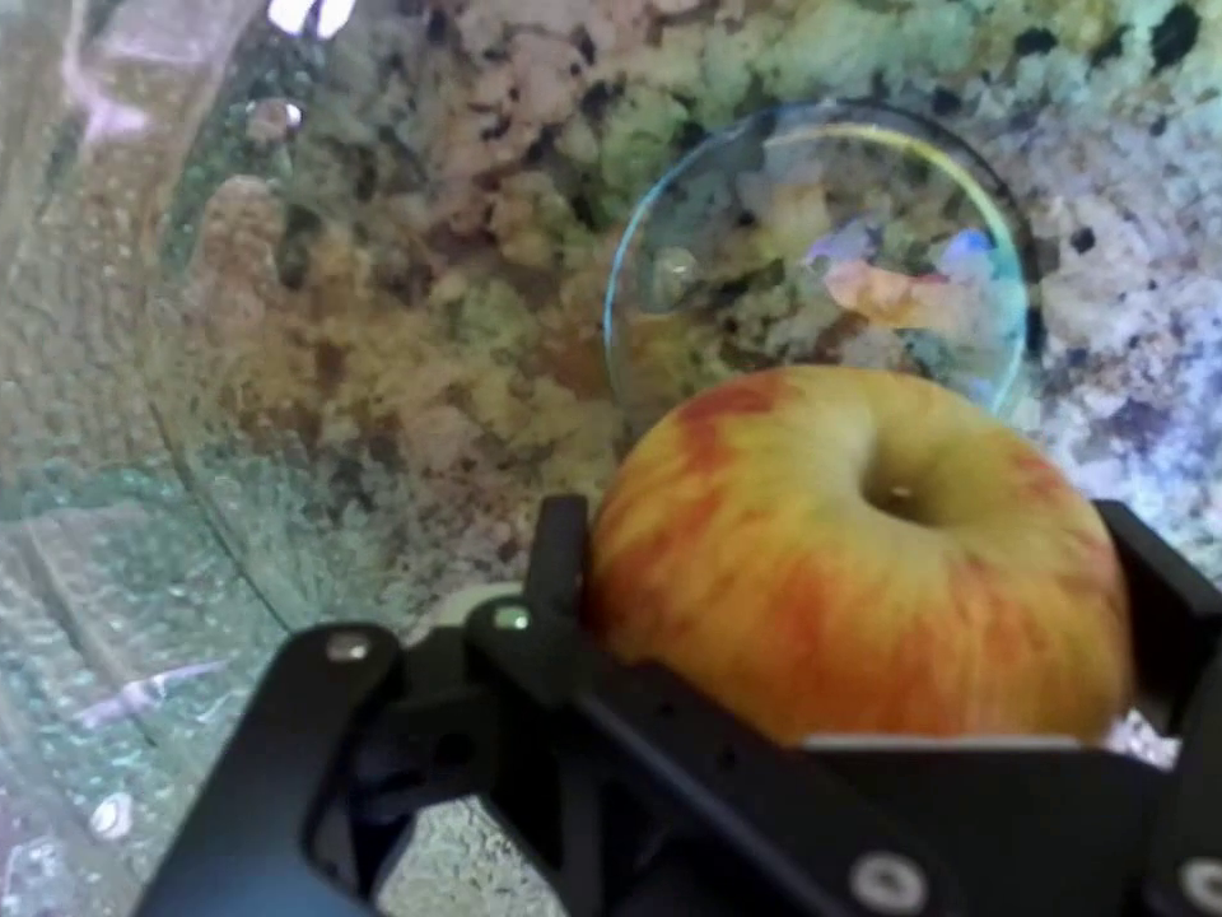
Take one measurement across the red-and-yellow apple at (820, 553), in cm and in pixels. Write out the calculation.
Actual size ≈ 7.3 cm
Edge pixels: (595, 553), (1115, 555)
Size in pixels = √((1115 − 595)² + (555 − 553)²) = 520 px
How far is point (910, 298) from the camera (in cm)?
19.5
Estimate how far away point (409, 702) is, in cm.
11.0
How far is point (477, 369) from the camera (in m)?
0.20
